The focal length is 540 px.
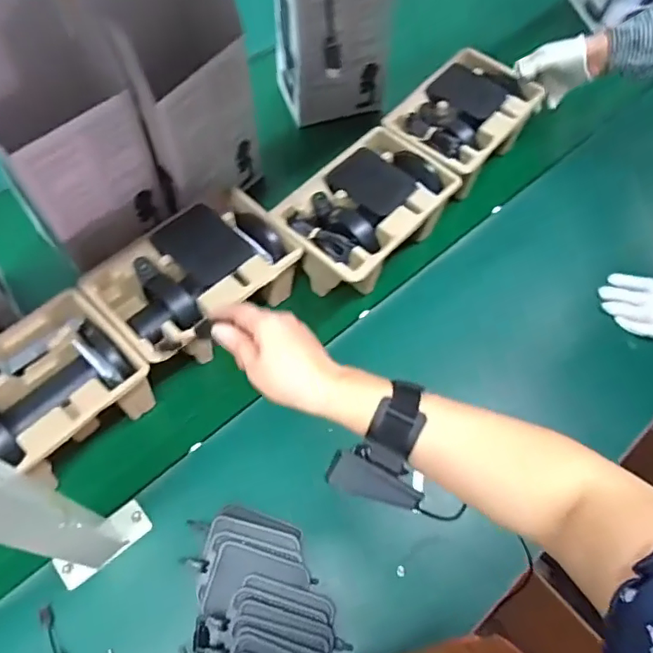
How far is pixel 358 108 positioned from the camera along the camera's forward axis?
0.935m

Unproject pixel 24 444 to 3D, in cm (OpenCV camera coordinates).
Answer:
(-29.5, 11.6, 52.6)

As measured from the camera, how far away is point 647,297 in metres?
0.727

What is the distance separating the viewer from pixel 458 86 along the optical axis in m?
0.823

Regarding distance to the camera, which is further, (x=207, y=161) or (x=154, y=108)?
(x=207, y=161)

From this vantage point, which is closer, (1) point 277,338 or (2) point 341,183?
(1) point 277,338

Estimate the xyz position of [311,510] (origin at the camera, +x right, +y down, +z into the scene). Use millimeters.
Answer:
(-20, 236, 686)

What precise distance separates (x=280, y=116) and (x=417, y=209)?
1.417ft

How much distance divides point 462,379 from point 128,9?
0.813m

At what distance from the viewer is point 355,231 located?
0.687 m

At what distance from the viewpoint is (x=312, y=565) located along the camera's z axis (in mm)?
673

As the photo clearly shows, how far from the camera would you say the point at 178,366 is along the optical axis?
70.9cm

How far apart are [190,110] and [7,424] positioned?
400mm

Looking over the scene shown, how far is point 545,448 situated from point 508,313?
2.216ft

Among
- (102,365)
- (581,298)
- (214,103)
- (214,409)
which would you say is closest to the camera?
(102,365)

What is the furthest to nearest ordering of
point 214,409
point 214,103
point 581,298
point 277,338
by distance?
point 581,298 > point 214,409 > point 214,103 > point 277,338

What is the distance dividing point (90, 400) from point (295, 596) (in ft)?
0.954

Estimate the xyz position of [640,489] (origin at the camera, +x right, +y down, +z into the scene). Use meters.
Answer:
(0.193, 0.100, 0.330)

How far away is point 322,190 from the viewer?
705 millimetres

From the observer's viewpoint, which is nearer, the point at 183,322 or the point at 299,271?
the point at 183,322

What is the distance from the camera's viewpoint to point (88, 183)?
0.632 m

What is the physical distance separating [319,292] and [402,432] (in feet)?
1.255

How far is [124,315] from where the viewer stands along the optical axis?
0.649 m
